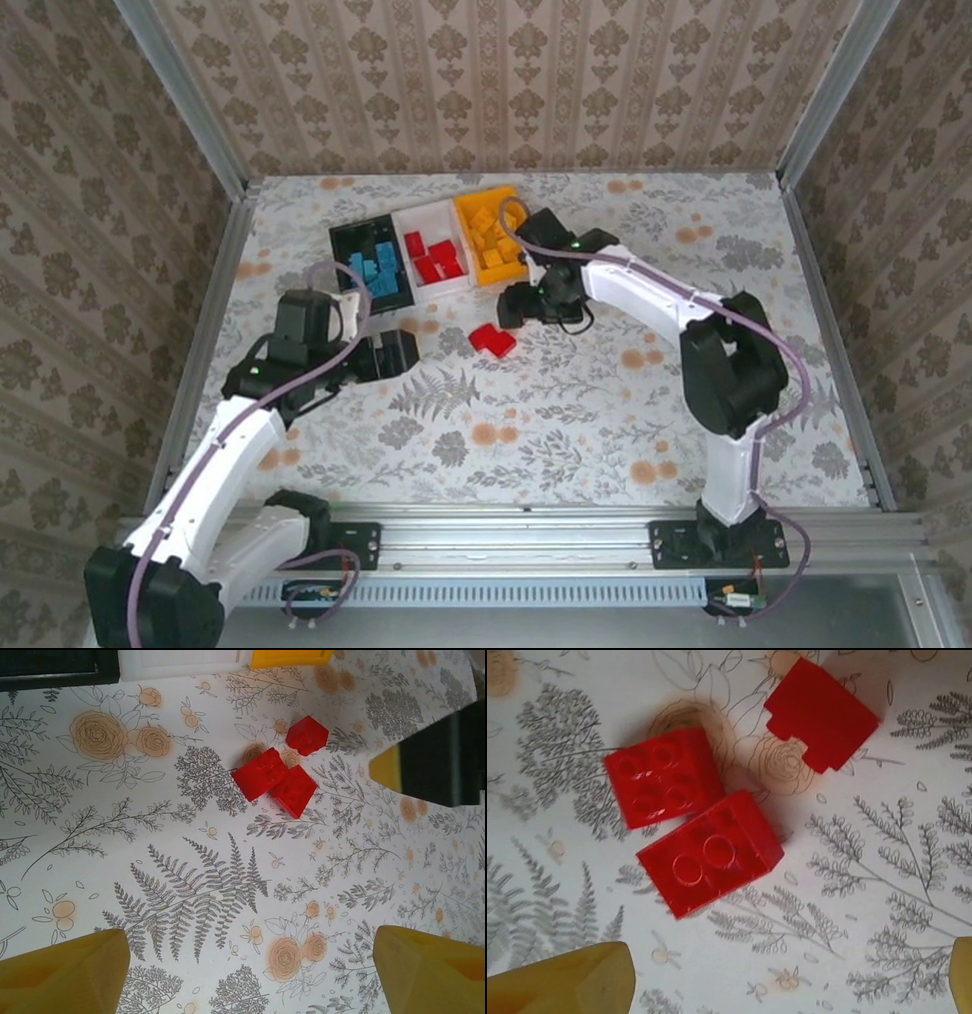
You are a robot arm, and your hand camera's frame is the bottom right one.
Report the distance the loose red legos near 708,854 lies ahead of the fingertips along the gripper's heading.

64 millimeters

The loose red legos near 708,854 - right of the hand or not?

no

